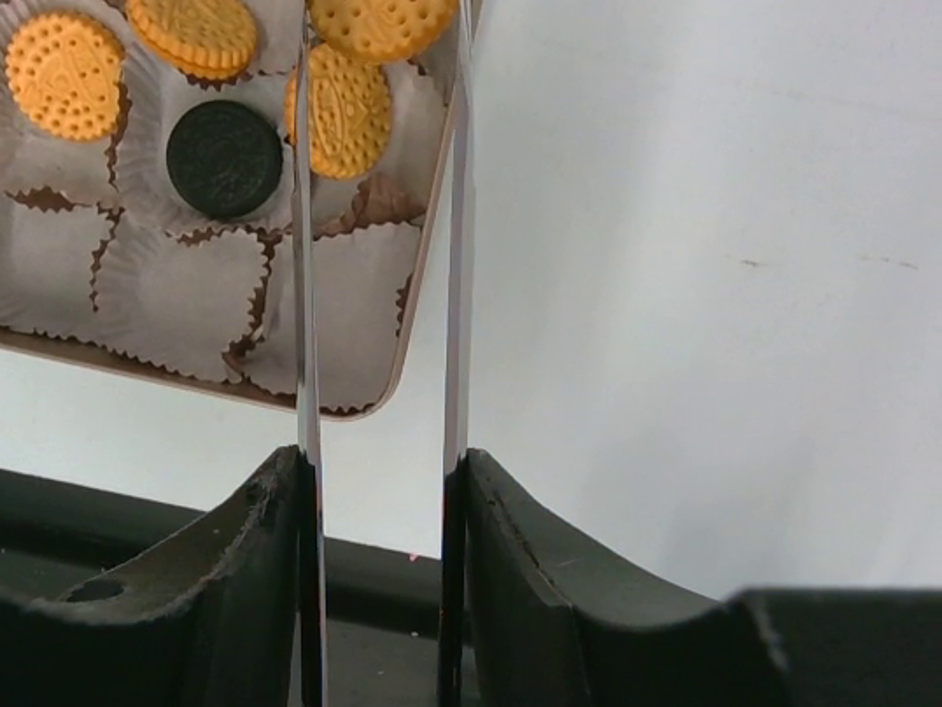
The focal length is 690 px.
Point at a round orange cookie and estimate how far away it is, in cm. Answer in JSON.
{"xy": [379, 13], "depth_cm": 18.6}
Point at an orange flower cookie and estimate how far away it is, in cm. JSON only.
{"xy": [63, 56], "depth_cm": 26.4}
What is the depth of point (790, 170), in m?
0.275
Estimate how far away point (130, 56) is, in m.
0.258
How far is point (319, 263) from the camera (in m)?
0.276
